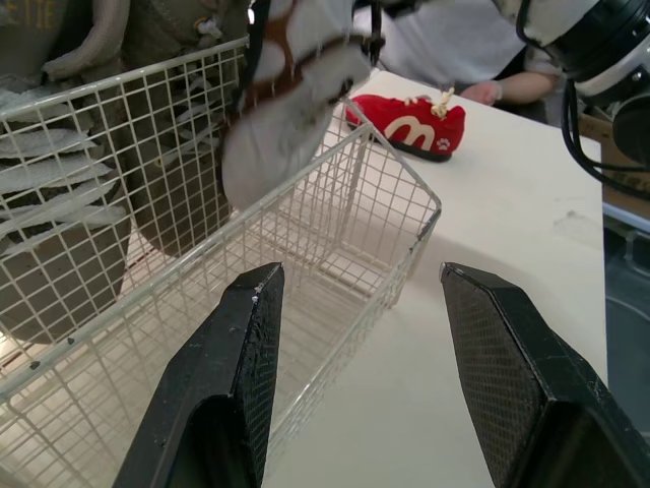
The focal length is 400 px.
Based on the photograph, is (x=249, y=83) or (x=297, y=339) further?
(x=297, y=339)

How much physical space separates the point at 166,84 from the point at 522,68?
0.945 metres

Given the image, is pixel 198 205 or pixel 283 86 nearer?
pixel 283 86

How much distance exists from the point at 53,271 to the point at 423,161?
43.7 centimetres

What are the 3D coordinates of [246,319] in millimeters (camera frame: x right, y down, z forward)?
(-14, 13, 70)

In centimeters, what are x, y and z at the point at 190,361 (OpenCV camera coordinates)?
(-2.1, 1.9, 6.3)

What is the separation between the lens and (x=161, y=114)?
0.217 metres

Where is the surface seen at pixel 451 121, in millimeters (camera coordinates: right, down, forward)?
(158, -152, 502)

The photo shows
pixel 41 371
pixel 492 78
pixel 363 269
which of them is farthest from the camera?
pixel 492 78

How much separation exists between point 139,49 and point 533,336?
8.28 inches

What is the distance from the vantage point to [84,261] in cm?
21.7

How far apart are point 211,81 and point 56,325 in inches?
6.48

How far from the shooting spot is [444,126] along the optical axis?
0.501 metres

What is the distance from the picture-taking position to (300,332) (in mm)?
310

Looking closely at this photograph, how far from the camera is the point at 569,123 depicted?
320 mm

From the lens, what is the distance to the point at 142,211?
9.75 inches

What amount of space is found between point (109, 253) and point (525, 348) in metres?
0.228

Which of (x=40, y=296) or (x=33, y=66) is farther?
(x=40, y=296)

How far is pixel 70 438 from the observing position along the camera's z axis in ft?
0.758

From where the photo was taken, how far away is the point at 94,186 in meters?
0.203

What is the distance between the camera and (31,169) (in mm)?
173

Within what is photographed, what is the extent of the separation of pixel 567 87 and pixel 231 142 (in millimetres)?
263

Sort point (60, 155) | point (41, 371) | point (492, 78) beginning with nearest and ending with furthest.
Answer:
point (41, 371) < point (60, 155) < point (492, 78)
